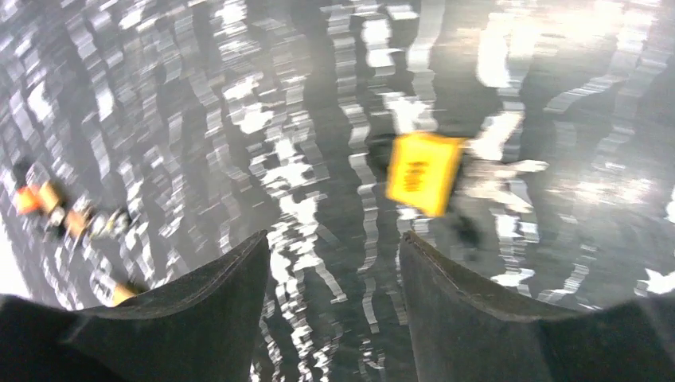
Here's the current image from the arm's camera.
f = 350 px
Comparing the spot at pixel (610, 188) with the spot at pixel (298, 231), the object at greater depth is the spot at pixel (298, 231).
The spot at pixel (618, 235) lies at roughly 198 mm from the camera.
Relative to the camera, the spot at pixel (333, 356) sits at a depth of 330 mm.
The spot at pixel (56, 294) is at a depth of 563 mm.
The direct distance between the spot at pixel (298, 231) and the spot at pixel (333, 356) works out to 130 mm.
